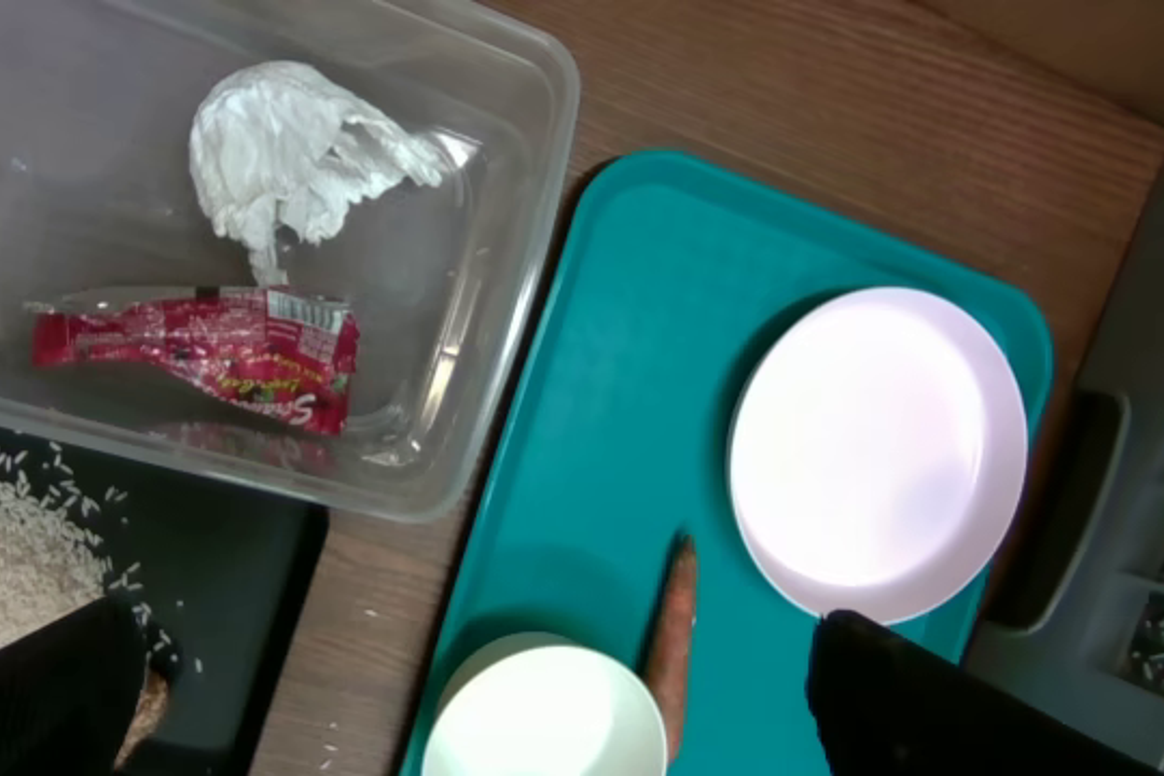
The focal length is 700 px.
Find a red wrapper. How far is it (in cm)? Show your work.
Location: (208, 354)
Edges: (61, 301), (354, 374)
Apparent size = √((354 − 61)² + (374 − 301)²) = 302 px
True size ≈ 12.1 cm
Depth = focal length × true size ÷ apparent size = 700 × 12.1 ÷ 302 = 28.0 cm
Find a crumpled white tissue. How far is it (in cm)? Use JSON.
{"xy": [294, 149], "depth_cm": 28.7}
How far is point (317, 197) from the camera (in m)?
0.316
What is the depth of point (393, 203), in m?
0.343
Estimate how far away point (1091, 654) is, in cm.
37.0
